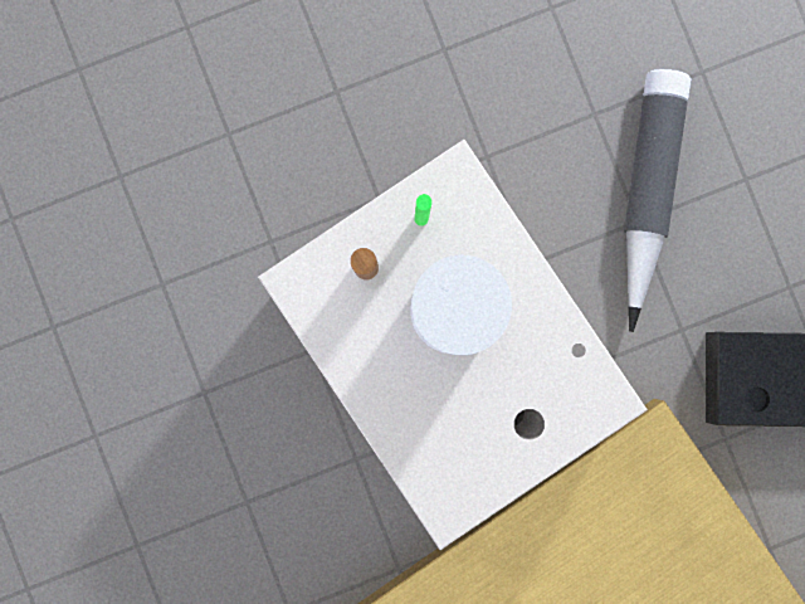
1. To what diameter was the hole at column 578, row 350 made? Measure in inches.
0.2
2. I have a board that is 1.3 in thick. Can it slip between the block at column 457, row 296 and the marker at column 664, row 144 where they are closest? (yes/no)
No.
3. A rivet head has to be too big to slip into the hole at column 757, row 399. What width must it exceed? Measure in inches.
0.4
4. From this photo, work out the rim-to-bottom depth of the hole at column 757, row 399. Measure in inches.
0.2
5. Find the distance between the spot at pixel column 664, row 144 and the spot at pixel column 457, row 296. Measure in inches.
5.9
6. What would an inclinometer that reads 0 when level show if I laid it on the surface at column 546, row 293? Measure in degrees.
0
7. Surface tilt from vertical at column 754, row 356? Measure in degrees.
90
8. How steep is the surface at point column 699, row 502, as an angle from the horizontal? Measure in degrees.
0
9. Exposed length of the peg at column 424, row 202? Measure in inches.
1.8
